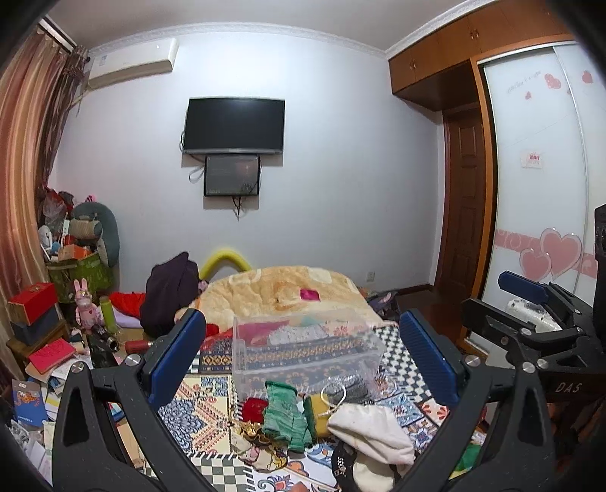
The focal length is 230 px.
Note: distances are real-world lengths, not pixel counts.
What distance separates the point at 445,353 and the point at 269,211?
5.575 feet

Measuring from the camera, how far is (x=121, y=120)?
1.208 meters

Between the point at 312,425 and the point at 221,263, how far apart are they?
1.567 meters

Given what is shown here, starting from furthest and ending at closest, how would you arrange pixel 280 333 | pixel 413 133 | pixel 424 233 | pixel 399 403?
pixel 424 233 → pixel 413 133 → pixel 280 333 → pixel 399 403

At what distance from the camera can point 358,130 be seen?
178.5cm

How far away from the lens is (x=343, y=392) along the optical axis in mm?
299

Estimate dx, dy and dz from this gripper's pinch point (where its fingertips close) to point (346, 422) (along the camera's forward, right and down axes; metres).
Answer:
(0.091, 0.053, 0.185)

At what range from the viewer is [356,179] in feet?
6.129

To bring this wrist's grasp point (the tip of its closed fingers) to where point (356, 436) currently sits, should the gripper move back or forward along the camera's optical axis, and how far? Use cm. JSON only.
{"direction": "forward", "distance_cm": 7.6}

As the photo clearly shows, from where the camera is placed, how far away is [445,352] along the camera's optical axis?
0.073 metres

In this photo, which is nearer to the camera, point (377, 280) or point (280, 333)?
point (280, 333)

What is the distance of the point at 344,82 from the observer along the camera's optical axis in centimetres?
166.0

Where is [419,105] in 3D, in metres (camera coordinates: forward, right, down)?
(1.919, 1.223, -1.474)

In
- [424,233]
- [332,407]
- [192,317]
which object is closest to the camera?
[192,317]

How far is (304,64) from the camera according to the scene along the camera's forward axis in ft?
5.036

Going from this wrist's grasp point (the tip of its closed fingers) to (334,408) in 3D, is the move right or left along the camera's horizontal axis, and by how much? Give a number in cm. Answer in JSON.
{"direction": "right", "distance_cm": 4.2}

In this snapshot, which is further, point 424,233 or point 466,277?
point 424,233

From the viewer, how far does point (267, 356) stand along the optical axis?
43.0cm

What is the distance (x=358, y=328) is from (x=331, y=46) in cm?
227.3

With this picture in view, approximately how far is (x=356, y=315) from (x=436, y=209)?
89.25 inches

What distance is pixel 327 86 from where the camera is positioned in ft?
5.348

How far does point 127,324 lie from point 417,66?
106.63 inches

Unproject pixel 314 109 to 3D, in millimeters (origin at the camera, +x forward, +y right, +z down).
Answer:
(1648, 92, -1086)

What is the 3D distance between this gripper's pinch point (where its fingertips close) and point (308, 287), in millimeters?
898

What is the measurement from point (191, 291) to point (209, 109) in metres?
1.268

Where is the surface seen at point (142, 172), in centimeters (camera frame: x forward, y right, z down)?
(136.9, -119.8, -53.5)

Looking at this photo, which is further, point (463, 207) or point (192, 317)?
point (463, 207)
